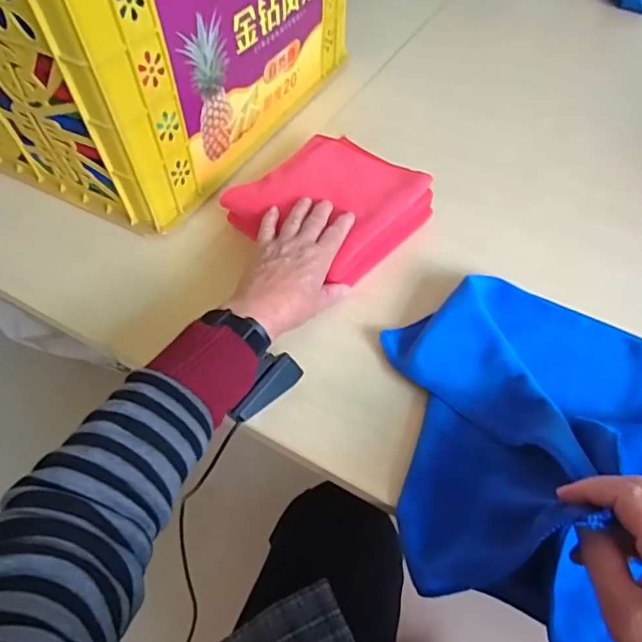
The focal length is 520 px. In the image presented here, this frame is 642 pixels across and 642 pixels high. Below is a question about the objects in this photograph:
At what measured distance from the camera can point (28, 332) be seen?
1.409 meters

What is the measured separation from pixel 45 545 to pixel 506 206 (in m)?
0.667

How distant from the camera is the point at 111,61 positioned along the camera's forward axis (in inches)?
17.99

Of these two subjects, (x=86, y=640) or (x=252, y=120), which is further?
(x=252, y=120)

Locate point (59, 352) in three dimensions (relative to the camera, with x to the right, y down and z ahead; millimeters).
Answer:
(-688, 84, 1390)

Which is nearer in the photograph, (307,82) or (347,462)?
(347,462)

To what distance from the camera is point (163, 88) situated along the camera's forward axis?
0.519 m

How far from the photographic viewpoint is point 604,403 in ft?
1.508

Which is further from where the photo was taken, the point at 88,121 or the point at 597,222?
the point at 597,222

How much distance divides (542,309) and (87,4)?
1.589 feet

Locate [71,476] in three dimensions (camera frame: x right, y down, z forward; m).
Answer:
(-0.148, 0.093, 0.312)

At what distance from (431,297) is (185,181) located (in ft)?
1.030

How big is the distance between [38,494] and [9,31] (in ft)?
1.357

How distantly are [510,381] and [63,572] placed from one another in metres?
0.358

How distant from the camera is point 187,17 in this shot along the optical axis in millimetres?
508

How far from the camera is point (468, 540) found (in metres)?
0.370

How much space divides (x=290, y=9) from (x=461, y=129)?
304 mm

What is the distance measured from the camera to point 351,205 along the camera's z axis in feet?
1.827

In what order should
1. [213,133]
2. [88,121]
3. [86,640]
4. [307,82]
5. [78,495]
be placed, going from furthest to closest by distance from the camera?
[307,82], [213,133], [88,121], [78,495], [86,640]

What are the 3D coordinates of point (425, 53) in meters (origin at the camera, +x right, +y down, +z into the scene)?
(0.173, -0.437, 0.847)

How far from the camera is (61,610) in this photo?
0.809ft

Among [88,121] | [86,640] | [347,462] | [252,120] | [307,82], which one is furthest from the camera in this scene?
[307,82]

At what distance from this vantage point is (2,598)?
239 millimetres
